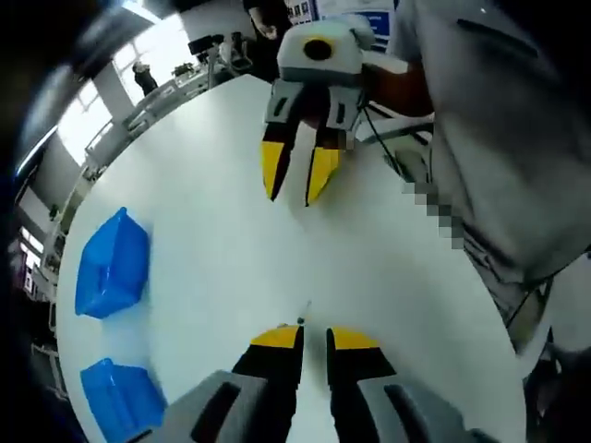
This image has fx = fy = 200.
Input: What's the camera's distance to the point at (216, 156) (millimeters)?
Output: 249
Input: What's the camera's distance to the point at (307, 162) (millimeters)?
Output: 209
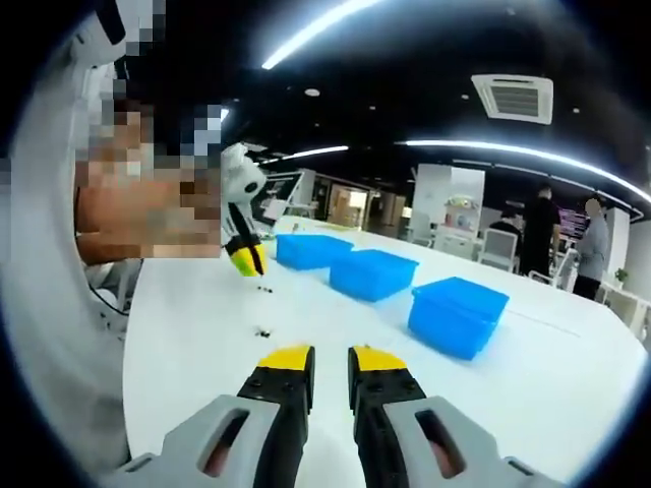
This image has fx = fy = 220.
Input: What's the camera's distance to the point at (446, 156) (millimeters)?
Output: 4042
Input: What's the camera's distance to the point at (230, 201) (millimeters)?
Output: 303
